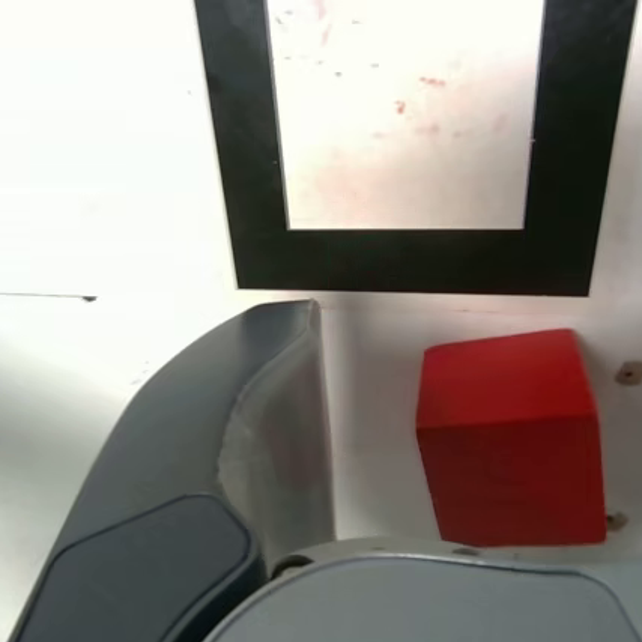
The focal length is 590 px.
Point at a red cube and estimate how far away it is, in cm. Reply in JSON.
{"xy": [507, 424], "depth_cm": 13.5}
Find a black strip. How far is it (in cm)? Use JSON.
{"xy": [545, 259], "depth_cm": 15.1}
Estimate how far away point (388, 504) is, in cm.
20.6
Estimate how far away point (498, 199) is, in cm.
14.6
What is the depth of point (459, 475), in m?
0.144
